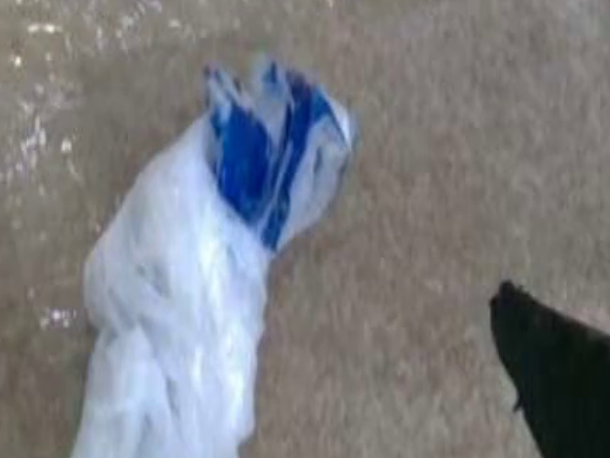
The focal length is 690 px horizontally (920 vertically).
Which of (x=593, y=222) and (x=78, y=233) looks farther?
(x=593, y=222)

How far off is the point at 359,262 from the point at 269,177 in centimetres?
7.8

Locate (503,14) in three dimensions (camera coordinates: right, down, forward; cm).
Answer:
(10.3, -8.5, 40.2)

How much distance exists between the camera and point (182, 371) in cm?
18.3

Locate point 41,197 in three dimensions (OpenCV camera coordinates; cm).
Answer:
(-9.7, -0.9, 23.9)

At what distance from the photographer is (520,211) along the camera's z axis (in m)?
0.346

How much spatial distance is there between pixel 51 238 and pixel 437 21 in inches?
8.84

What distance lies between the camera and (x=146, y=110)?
0.900 feet

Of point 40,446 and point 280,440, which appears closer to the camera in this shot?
point 40,446

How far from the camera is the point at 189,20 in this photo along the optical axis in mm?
303

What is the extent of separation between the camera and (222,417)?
0.625 ft

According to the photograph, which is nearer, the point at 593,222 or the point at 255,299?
the point at 255,299

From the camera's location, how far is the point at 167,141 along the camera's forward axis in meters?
0.274

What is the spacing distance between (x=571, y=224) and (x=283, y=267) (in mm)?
158

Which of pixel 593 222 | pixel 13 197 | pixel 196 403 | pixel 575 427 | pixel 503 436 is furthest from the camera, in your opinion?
pixel 593 222

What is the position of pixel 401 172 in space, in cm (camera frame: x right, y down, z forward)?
(4.1, -1.8, 32.3)

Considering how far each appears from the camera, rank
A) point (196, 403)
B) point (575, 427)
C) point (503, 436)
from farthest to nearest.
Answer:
point (503, 436)
point (196, 403)
point (575, 427)

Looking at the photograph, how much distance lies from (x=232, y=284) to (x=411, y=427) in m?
0.104

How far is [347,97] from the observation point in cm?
32.6

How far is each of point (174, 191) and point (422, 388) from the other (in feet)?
0.419

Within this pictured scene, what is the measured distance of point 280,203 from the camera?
0.227m

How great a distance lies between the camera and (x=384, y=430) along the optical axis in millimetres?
266

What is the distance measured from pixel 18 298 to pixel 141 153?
0.225 feet
